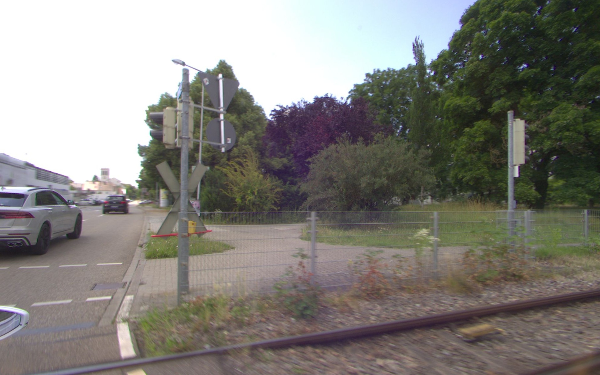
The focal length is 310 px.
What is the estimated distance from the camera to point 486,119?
2443cm

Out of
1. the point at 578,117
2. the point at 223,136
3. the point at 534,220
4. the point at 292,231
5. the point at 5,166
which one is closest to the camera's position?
the point at 223,136

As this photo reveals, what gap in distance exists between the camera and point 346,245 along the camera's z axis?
10.0 meters

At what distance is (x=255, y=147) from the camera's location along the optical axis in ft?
126

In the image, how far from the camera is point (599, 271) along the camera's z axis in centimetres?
688

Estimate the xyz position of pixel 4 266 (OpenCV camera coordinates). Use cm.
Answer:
(-624, 161, 646)

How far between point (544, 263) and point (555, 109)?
14.6m

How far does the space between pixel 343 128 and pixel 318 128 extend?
5.28 ft

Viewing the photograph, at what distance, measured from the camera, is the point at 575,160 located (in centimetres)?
1779

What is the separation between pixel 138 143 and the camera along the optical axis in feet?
105

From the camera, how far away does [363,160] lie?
12.6 m

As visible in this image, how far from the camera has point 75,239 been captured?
33.9ft

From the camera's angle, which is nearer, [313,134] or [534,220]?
[534,220]

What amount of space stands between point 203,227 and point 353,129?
16185 millimetres

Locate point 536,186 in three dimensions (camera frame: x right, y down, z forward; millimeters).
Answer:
(16643, -38, 21523)

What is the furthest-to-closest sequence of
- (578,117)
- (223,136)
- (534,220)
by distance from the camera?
(578,117), (534,220), (223,136)

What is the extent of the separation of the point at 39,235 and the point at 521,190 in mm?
22044

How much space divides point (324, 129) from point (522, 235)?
46.2 ft

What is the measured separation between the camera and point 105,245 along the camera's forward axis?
31.2ft

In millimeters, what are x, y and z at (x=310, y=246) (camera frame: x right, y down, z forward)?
(315, 1808, 9730)

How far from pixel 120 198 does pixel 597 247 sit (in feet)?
97.4

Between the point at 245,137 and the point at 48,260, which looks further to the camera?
the point at 245,137

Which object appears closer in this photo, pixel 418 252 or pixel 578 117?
pixel 418 252
